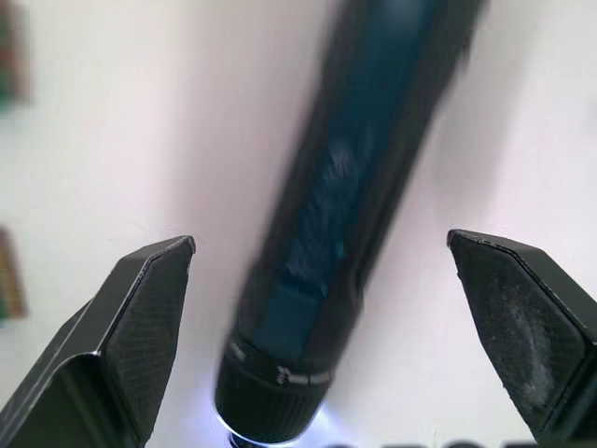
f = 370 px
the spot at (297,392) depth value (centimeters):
12
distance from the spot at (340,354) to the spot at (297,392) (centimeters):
2
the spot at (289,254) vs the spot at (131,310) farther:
spot at (289,254)
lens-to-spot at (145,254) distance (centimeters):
8
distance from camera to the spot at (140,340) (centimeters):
7
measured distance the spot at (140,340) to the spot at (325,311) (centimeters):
6
